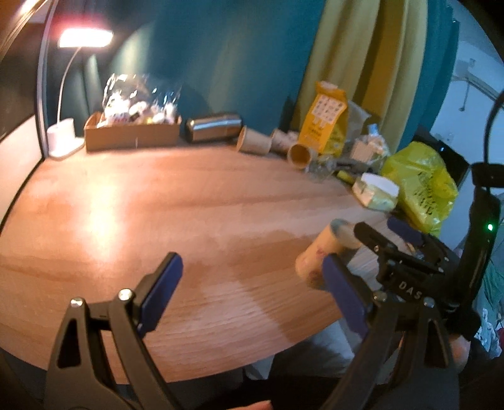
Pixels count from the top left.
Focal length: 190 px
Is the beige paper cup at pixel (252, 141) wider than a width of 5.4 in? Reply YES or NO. NO
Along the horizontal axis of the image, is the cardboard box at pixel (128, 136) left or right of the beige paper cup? left
